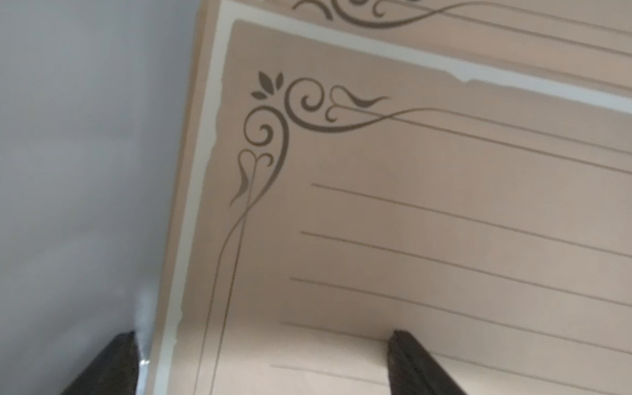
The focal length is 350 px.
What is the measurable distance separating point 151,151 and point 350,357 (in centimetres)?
7.2

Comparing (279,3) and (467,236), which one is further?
(467,236)

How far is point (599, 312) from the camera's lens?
0.347 ft

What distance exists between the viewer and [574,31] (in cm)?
8.6

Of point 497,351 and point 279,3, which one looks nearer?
point 279,3

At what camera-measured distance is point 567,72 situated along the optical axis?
0.088 meters

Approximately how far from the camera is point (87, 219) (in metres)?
0.085

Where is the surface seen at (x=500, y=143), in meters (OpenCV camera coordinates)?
(0.043, -0.013, 0.091)

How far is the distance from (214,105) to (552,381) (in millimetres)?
110

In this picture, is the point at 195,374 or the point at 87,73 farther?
the point at 195,374

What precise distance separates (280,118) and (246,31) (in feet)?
0.066

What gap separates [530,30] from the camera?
0.277ft

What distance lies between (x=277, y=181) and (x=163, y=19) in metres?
0.045

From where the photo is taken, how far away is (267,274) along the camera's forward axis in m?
0.092

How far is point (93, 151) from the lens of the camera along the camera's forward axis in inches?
3.20

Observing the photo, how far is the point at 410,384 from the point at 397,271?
2.3cm

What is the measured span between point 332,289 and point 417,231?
0.083 ft

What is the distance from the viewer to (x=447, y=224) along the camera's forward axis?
0.311 ft

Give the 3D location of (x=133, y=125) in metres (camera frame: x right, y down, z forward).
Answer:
(-0.045, -0.016, 0.080)

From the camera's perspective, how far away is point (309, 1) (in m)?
0.076

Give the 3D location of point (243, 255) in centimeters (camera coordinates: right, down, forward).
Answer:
(-1.9, 1.3, 9.0)
